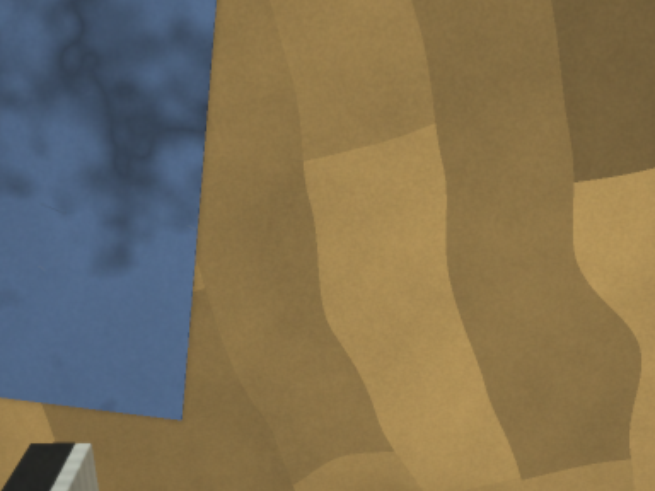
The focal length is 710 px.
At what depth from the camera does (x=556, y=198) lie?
157 millimetres

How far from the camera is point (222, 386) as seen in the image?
6.93 inches

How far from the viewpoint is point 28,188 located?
6.24 inches

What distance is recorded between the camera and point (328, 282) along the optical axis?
16.5cm

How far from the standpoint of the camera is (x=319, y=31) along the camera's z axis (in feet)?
0.476

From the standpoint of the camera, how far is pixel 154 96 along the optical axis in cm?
15.0

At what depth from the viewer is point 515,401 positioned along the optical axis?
0.575 feet

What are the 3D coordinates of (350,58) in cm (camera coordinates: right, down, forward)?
(0.5, -3.9, 14.7)

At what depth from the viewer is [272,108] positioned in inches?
5.95

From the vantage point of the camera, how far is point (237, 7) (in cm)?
14.4
